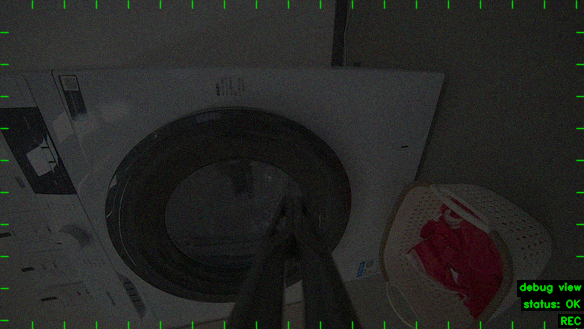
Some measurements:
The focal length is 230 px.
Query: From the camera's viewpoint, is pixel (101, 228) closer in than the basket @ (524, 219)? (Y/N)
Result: N
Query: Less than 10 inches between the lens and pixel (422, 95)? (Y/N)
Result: N
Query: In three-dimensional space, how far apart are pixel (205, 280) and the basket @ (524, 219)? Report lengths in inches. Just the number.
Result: 23.6
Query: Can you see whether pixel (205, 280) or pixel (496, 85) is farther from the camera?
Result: pixel (205, 280)
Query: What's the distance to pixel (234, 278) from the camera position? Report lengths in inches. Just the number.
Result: 22.1
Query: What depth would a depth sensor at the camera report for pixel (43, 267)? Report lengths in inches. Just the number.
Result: 18.3
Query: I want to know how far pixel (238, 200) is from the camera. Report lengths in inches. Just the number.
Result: 19.3
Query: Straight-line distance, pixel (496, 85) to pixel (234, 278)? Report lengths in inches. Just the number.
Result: 25.2
